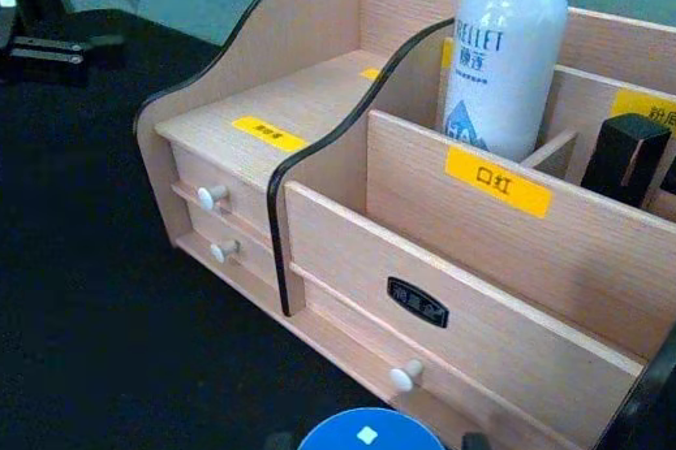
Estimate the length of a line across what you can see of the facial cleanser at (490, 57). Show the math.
Physical span: about 4.3 cm
Endpoints: (454, 48), (553, 73)
Span in the image = sqrt((553 - 454)^2 + (73 - 48)^2) = 102 px
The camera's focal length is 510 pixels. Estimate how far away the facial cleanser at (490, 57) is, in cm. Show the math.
Distance from the camera = focal length * physical span / span in the image = 510 * 4.3 / 102 = 21.5 cm
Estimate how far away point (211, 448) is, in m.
0.23
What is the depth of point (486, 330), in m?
0.18
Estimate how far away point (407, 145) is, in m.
0.24
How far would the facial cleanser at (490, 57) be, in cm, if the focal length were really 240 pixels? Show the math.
Distance from the camera = focal length * physical span / span in the image = 240 * 4.3 / 102 = 10.1 cm
